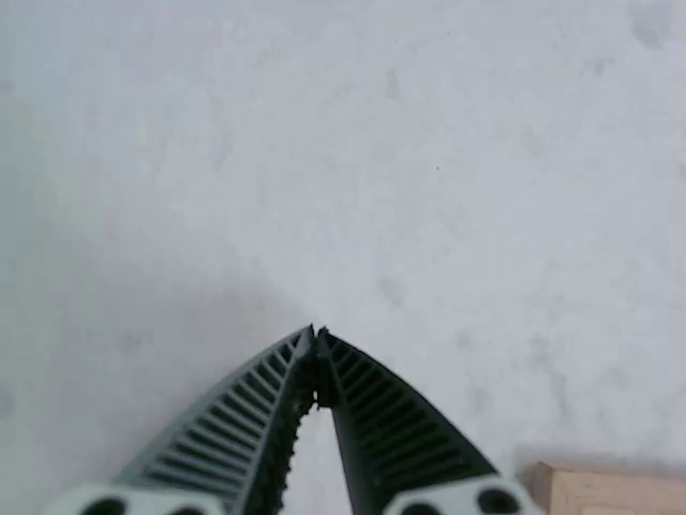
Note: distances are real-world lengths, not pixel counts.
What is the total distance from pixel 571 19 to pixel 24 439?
21.6cm

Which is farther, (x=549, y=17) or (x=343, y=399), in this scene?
(x=549, y=17)

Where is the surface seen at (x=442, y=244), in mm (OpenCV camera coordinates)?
(31, -5, 152)

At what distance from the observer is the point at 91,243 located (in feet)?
0.458

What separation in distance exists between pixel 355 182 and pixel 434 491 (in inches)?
3.90

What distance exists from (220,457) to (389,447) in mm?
29

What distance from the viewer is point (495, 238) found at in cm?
15.5

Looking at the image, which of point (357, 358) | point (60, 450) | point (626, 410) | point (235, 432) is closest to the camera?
point (235, 432)

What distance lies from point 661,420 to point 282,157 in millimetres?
145

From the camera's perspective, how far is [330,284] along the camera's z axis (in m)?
0.146

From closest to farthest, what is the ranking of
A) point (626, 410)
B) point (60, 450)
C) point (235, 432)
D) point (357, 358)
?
1. point (235, 432)
2. point (357, 358)
3. point (60, 450)
4. point (626, 410)

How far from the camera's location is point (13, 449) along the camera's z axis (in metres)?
0.129

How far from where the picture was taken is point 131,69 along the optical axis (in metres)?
0.149

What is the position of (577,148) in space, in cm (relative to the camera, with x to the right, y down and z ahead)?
(7.8, -3.7, 16.3)

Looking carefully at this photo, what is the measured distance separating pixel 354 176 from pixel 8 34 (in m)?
0.114

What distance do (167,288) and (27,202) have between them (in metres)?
0.047

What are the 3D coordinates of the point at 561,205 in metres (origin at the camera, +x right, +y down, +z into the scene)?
(0.071, -0.018, 0.159)

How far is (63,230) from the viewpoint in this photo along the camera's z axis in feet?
0.457

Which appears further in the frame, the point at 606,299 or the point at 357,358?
the point at 606,299

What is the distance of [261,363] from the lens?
10.6cm

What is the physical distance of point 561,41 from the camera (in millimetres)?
169

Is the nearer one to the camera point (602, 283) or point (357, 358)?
point (357, 358)

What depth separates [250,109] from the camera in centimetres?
15.2
